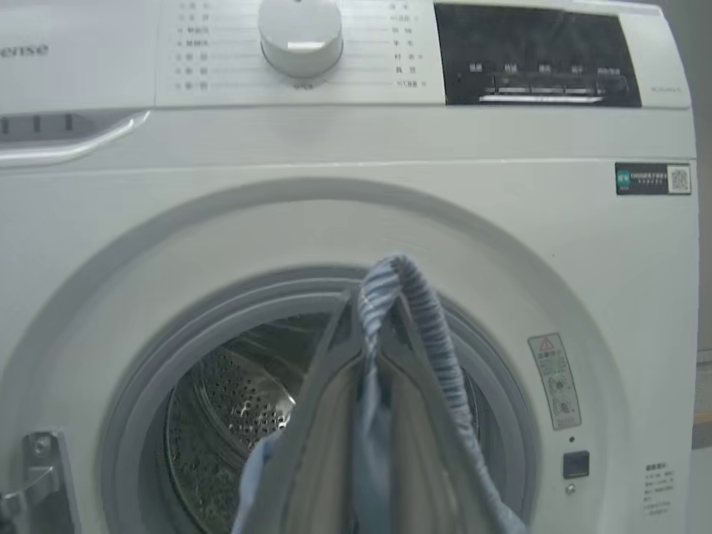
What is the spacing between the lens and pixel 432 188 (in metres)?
0.24

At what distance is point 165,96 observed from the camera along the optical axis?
233 millimetres

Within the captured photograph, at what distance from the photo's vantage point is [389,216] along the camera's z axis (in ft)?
0.84

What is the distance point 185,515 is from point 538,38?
498 mm

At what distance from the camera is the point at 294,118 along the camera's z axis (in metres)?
0.24

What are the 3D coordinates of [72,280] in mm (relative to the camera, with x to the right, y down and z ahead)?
(-180, 9, 238)

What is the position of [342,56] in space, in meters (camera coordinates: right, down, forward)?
(-0.009, -0.141, 0.239)

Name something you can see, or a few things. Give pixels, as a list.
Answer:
- garment (426,334)

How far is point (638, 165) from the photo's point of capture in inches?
9.68

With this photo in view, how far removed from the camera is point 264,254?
257 millimetres

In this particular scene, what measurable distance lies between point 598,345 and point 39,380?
15.55 inches

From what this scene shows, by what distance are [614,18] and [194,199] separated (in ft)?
1.08

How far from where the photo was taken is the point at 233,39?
9.19 inches

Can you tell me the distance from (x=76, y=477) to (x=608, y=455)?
401mm

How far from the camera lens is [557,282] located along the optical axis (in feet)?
0.83
